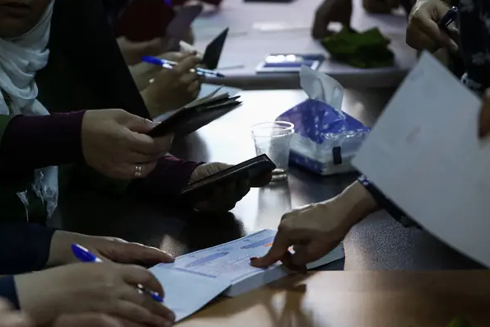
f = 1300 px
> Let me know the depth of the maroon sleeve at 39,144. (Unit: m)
1.71 metres
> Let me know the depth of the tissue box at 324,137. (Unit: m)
2.08 metres
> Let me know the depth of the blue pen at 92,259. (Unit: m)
1.63 metres
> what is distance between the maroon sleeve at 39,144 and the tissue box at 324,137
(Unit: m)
0.56 metres
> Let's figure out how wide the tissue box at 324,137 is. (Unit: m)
0.11 metres
